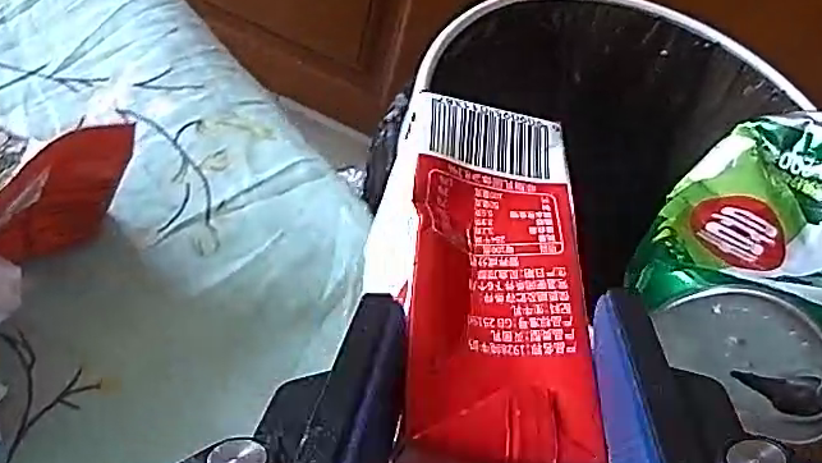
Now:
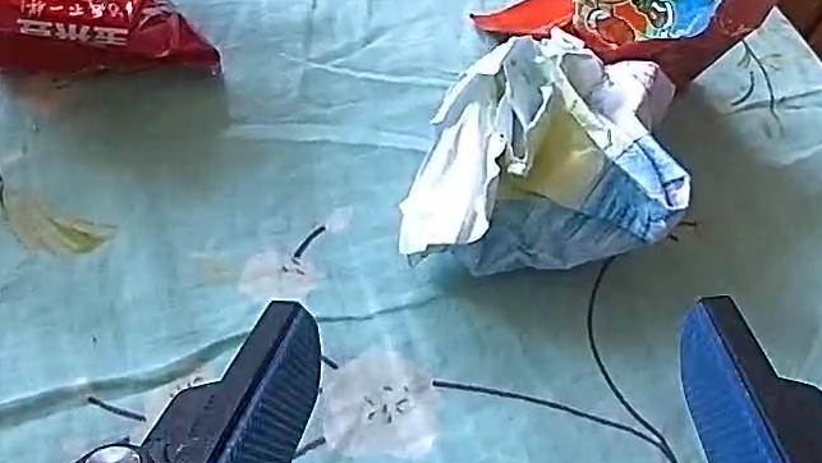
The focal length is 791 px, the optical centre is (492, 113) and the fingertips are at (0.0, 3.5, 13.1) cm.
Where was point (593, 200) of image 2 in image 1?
out of view
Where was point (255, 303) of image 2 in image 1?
out of view
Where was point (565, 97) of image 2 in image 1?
out of view
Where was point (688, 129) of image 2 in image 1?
[102, 278]
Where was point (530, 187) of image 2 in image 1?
out of view
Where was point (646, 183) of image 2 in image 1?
out of view
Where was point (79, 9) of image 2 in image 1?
out of view
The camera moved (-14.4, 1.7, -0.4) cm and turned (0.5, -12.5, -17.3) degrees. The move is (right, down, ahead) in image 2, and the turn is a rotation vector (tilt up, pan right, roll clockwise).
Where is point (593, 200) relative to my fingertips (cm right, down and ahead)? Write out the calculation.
Match in image 1: out of view, so can't triangulate
Depth: about 17.3 cm
Right of the camera = (x - centre x) * depth / focal length = (593 - 492) * 17.3 / 791 = 2.2 cm
Down from the camera = (y - centre y) * depth / focal length = (200 - 113) * 17.3 / 791 = 1.9 cm
From the fingertips = (right, down, depth) - fingertips = (2.2, 1.9, 17.3) - (0.0, 3.5, 13.1) = (2.2, -1.6, 4.2) cm
Between the fingers? no
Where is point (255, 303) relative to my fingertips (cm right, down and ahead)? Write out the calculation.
Match in image 1: out of view, so can't triangulate
Depth: about 16.4 cm
Right of the camera: about -5.2 cm
Down from the camera: about 4.2 cm
From the fingertips = (right, down, depth) - fingertips = (-5.2, 4.2, 16.4) - (0.0, 3.5, 13.1) = (-5.2, 0.7, 3.3) cm
Between the fingers? no
